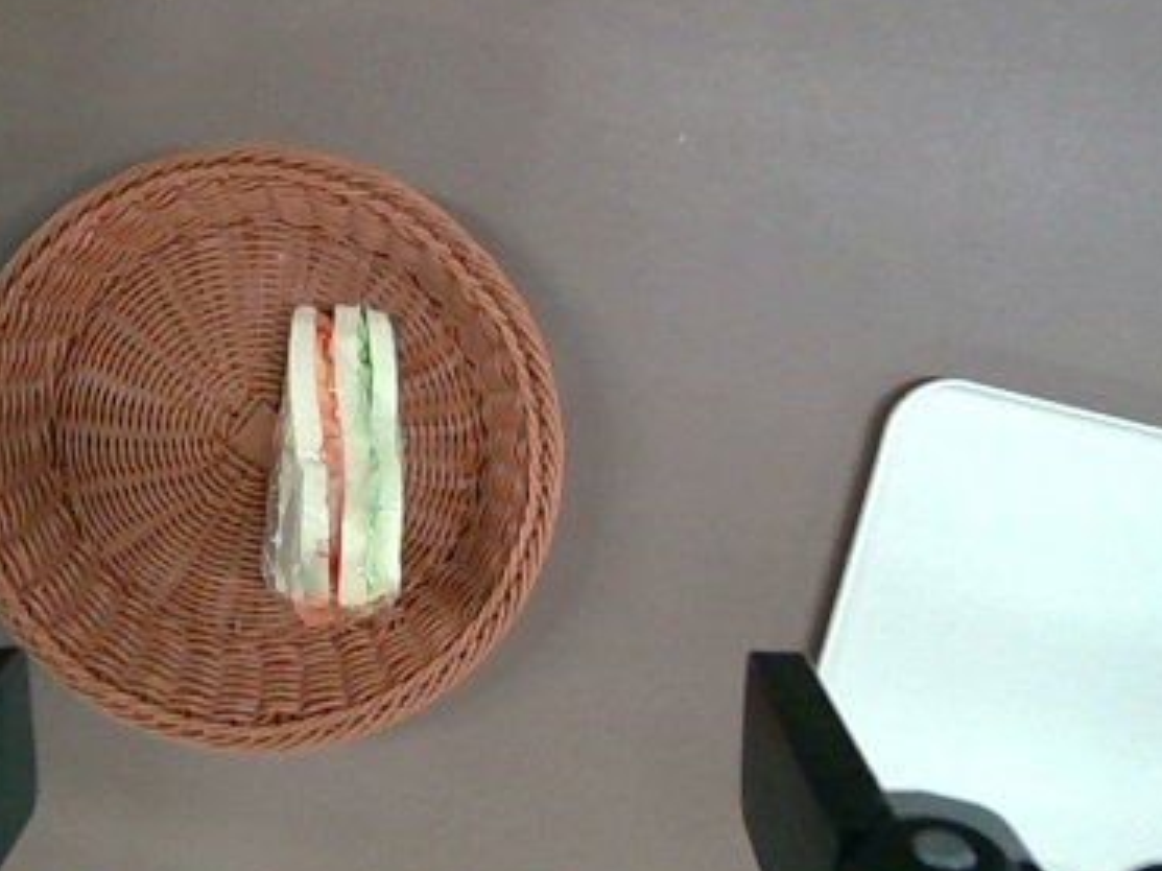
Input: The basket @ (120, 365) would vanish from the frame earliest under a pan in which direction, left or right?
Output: right
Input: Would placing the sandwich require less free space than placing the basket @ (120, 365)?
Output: yes
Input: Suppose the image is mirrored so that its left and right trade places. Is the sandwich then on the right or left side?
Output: right
